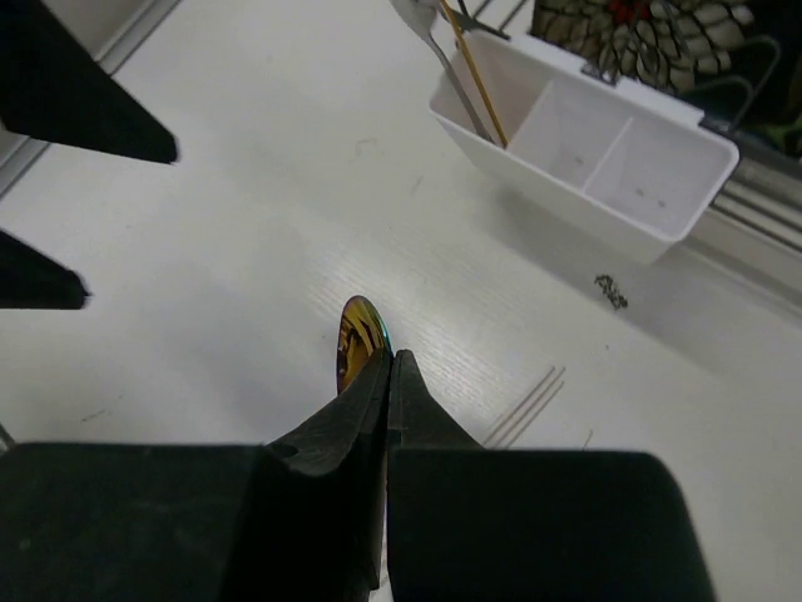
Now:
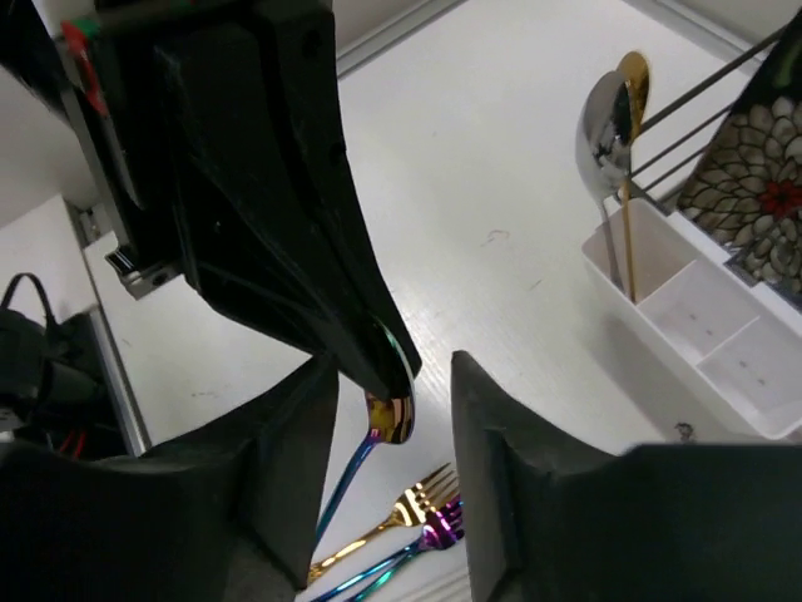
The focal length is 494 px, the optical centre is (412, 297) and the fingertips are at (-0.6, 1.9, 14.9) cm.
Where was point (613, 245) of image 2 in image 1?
[465, 94]
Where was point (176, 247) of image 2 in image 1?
out of view
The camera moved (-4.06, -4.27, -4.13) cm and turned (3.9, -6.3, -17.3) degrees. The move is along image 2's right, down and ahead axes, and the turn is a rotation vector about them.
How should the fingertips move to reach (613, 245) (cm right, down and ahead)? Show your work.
Match in image 1: (465, 94)
Lens distortion: small
Corrected for the turn = (465, 94) rotated by (-3.9, 6.3, 17.3) degrees = (572, 160)
Parallax in y = 160 - 245 = -85 px
Pixels from centre = 160 - 297 = -137 px
Depth = (focal length · move down - pixels from centre · move ahead) / parallax = (494 · (-4.27) - (-137) · (-4.13)) / (-85) = (-2109.38 - 565.81) / (-85) = -2675.19 / (-85) = 31.5 cm
Right of the camera = (x - centre x) · depth / focal length = (613 - 412) · 31.5 / 494 = 12.8 cm
Down from the camera = (y - centre y) · depth / focal length = (245 - 297) · 31.5 / 494 = -3.3 cm
From the fingertips = (right, down, depth) - fingertips = (12.8, -3.3, 31.5) - (-0.6, 1.9, 14.9) = (13.4, -5.2, 16.6) cm
Would closing now pinch that exact spot? no
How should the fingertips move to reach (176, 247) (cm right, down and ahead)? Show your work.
Match in image 1: out of view, so can't triangulate
Estimated depth ≈ 16.7 cm
Right of the camera = (x - centre x) · depth / focal length = (176 - 412) · 16.7 / 494 = -8.0 cm
Down from the camera = (y - centre y) · depth / focal length = (247 - 297) · 16.7 / 494 = -1.7 cm
From the fingertips = (right, down, depth) - fingertips = (-8.0, -1.7, 16.7) - (-0.6, 1.9, 14.9) = (-7.4, -3.6, 1.8) cm
Would closing now pinch that exact spot? no
